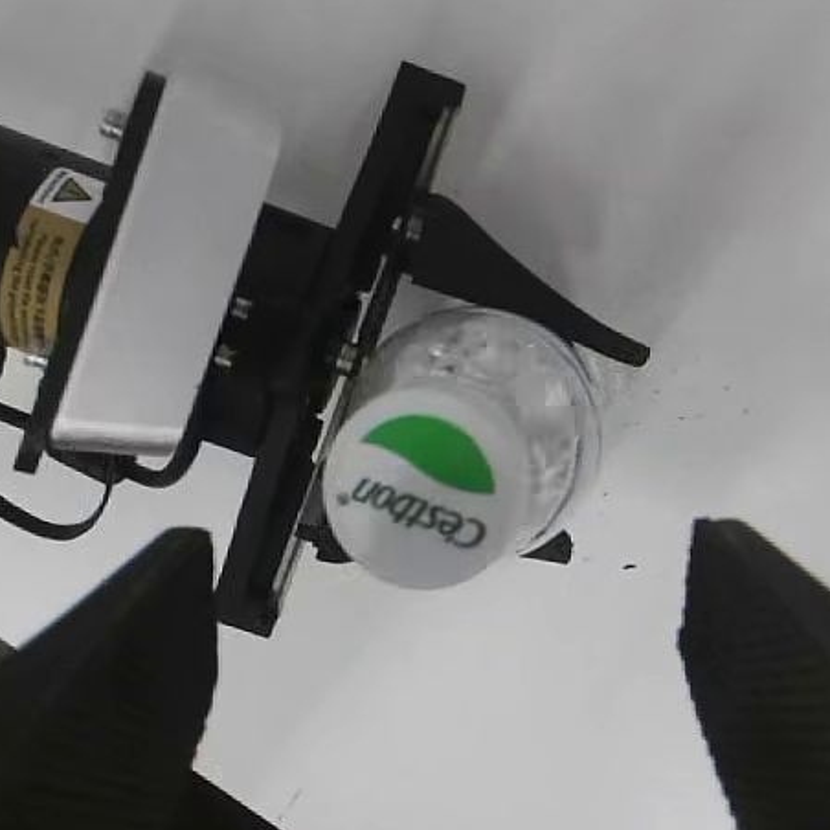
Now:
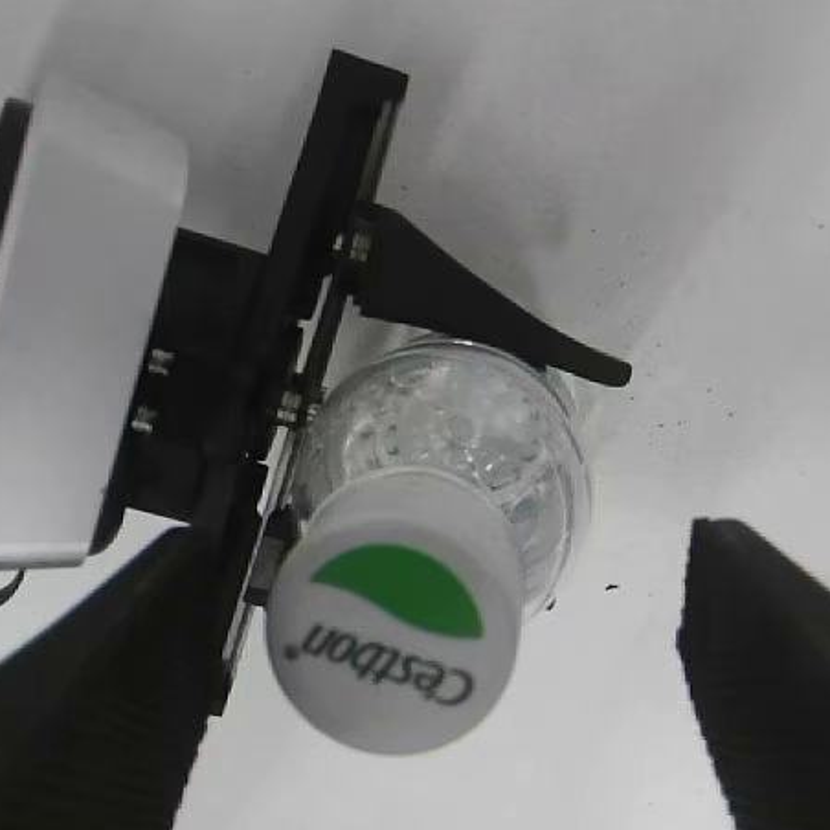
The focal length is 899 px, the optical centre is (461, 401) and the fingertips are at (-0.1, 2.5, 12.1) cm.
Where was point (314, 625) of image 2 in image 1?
[362, 478]
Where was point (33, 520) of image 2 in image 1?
[143, 402]
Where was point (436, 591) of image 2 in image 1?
[462, 454]
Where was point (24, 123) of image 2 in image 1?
[160, 88]
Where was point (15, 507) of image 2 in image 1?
[129, 391]
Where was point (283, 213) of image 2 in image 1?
[351, 196]
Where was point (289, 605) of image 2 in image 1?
[342, 462]
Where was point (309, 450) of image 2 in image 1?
[363, 387]
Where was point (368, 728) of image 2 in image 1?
[396, 563]
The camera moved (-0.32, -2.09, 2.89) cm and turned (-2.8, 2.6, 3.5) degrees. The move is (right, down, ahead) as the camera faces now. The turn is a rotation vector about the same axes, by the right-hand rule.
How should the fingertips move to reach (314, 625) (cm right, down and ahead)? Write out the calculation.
Same point in image 1: (362, 478)
Lens distortion: small
Corrected for the turn = (362, 478) rotated by (2.8, -2.6, -3.5) degrees = (324, 441)
Parallax in y = 441 - 625 = -184 px
Pixels from centre = 441 - 401 = 40 px
Depth = (focal length * move down - pixels from centre * move ahead) / parallax = (899 * (-2.09) - 40 * 2.89) / (-184) = (-1878.91 - 115.6) / (-184) = -1994.51 / (-184) = 10.8 cm
Right of the camera = (x - centre x) * depth / focal length = (314 - 461) * 10.8 / 899 = -1.8 cm
Down from the camera = (y - centre y) * depth / focal length = (625 - 401) * 10.8 / 899 = 2.7 cm
Offset = (right, down, depth) - fingertips = (-1.8, 2.7, 10.8) - (-0.1, 2.5, 12.1) = (-1.7, 0.2, -1.3) cm
Between the fingers? yes
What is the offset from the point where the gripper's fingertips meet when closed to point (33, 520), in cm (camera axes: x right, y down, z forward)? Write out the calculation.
Same point in image 1: (143, 402)
Lens distortion: small
Corrected for the turn = (143, 402) rotated by (2.8, -2.6, -3.5) degrees = (95, 379)
Parallax in y = 379 - 520 = -141 px
Pixels from centre = 379 - 401 = -22 px
Depth = (focal length * move down - pixels from centre * move ahead) / parallax = (899 * (-2.09) - (-22) * 2.89) / (-141) = (-1878.91 - (-63.58)) / (-141) = -1815.33 / (-141) = 12.9 cm
Right of the camera = (x - centre x) * depth / focal length = (33 - 461) * 12.9 / 899 = -6.1 cm
Down from the camera = (y - centre y) * depth / focal length = (520 - 401) * 12.9 / 899 = 1.7 cm
Offset = (right, down, depth) - fingertips = (-6.1, 1.7, 12.9) - (-0.1, 2.5, 12.1) = (-6.0, -0.8, 0.8) cm
Between the fingers? no
